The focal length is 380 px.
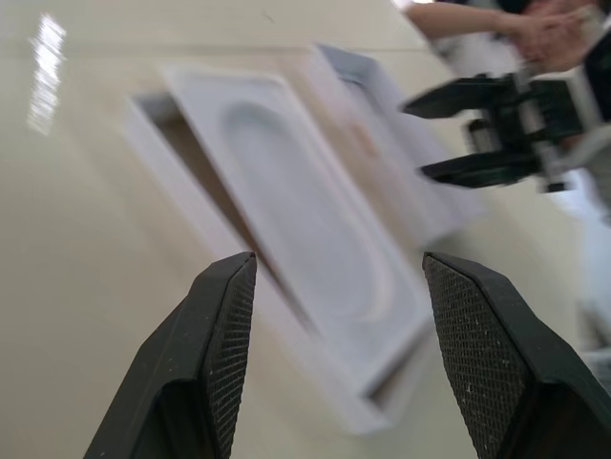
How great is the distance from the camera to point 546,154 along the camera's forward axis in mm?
228

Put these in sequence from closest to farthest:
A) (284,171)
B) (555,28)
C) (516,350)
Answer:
(516,350)
(284,171)
(555,28)

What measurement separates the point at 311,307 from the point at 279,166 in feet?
0.275

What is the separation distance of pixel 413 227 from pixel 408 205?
0.072ft

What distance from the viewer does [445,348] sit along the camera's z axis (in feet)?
0.298

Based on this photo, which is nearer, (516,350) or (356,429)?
(516,350)

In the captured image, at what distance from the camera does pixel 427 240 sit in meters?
0.296

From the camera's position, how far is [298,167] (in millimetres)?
223

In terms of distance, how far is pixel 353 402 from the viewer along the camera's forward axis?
0.168 meters

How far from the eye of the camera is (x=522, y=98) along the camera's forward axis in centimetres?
23.0

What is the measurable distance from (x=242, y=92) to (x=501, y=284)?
7.57 inches

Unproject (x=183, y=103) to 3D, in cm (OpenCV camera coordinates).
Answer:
(-6.1, -6.4, 18.6)

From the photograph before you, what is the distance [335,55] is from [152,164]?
0.217m

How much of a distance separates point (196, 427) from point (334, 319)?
12.3 centimetres

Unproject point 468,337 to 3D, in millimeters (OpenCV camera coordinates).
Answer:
(33, 22, 77)

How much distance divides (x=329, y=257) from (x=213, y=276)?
4.90 inches

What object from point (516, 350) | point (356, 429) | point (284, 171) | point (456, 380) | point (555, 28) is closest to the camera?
point (516, 350)

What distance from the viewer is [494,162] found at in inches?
9.08

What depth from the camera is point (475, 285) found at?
2.96 inches

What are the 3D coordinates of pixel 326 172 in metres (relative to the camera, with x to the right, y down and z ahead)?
(0.012, -0.037, 0.235)

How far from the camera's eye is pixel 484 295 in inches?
2.85

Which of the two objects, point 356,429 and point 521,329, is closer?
point 521,329
